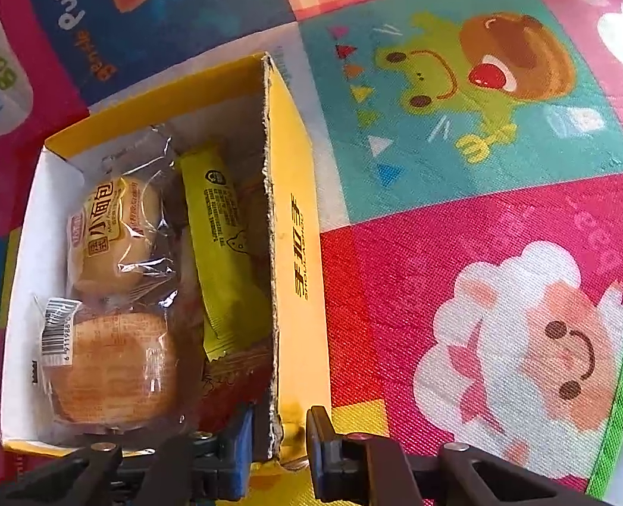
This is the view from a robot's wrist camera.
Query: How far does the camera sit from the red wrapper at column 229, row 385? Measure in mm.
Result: 195mm
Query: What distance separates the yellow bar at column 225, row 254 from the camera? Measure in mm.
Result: 200mm
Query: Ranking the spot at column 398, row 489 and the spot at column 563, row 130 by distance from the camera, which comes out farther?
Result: the spot at column 563, row 130
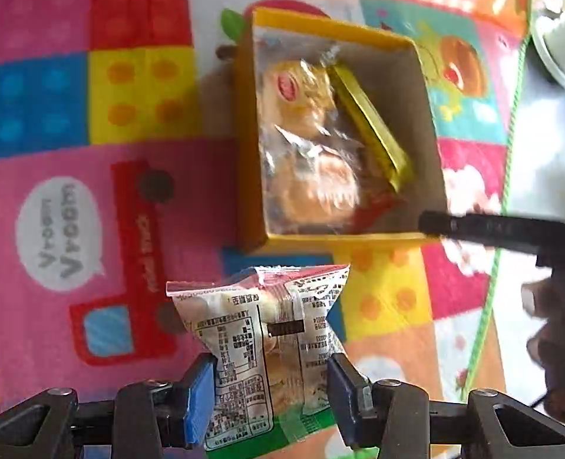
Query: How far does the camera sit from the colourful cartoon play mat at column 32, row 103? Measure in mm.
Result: 320mm
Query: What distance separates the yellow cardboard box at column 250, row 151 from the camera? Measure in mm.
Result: 337mm
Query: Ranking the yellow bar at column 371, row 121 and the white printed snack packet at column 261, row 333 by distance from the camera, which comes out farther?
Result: the yellow bar
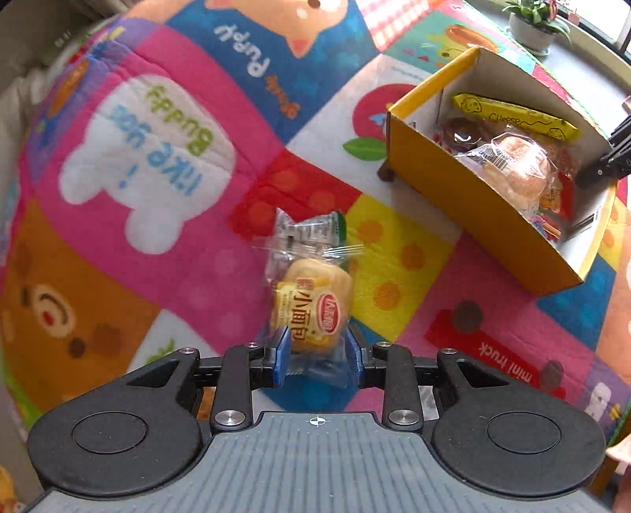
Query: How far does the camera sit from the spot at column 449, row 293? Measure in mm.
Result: 226mm
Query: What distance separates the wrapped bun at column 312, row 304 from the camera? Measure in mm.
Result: 199mm
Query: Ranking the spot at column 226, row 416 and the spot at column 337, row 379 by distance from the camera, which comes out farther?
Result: the spot at column 337, row 379
